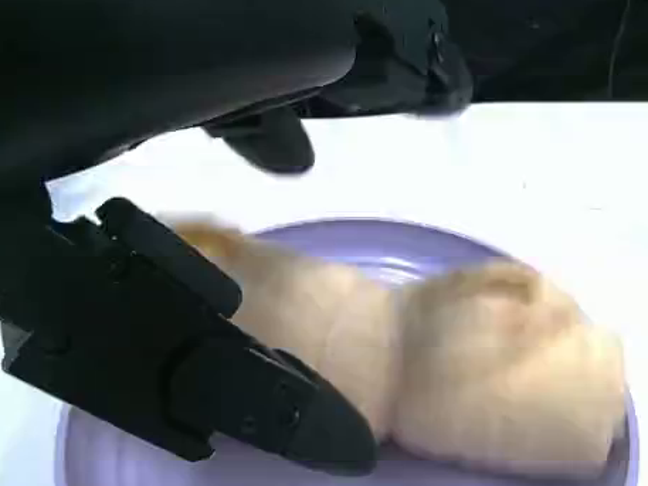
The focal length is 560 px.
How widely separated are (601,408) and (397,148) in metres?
0.279

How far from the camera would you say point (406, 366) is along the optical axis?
176 mm

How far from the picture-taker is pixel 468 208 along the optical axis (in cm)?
33.4

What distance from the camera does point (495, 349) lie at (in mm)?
166

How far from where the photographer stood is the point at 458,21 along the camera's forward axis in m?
0.707

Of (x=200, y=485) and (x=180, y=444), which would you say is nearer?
(x=180, y=444)

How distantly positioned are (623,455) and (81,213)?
320 millimetres

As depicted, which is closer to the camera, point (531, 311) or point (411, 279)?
point (531, 311)

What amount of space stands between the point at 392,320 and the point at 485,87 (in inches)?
25.27

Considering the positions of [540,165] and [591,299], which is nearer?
[591,299]

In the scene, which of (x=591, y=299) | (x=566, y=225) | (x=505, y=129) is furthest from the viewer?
(x=505, y=129)

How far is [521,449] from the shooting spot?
0.547ft

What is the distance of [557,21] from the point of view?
0.685m

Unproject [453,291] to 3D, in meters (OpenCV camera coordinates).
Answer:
(0.041, 0.015, 0.178)

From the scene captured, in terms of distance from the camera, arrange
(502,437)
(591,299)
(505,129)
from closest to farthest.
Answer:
(502,437) < (591,299) < (505,129)

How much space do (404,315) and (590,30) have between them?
66.5 centimetres

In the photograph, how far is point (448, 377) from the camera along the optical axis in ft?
0.556

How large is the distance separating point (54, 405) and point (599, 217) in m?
0.292

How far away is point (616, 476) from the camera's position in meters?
0.163

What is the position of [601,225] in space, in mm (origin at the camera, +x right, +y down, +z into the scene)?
(159, -10, 309)

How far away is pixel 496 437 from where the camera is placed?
0.167 meters

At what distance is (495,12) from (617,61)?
0.579ft

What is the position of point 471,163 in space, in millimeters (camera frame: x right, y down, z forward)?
(103, -56, 382)
